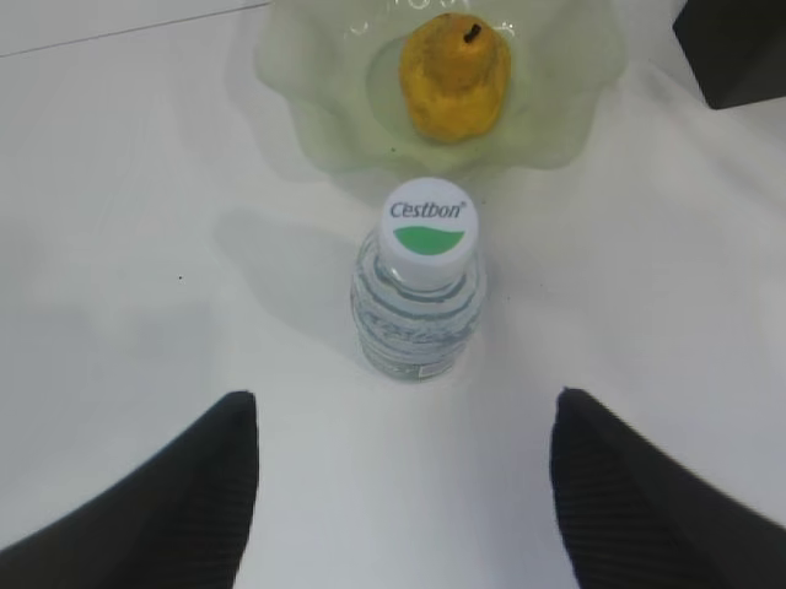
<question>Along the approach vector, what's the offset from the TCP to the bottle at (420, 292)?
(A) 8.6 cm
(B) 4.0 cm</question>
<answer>A</answer>
